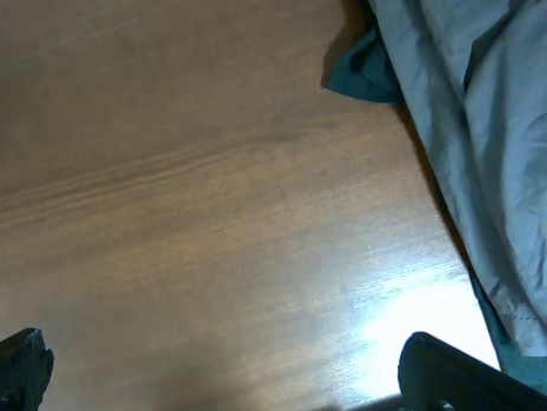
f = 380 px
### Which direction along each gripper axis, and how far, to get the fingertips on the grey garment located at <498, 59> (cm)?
24.9 centimeters right / 5.3 centimeters up / 30.3 centimeters forward

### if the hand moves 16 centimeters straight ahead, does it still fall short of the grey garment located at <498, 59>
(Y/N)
Y

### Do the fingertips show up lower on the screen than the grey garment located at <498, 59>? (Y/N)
Y

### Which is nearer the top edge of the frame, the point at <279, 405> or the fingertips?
the fingertips

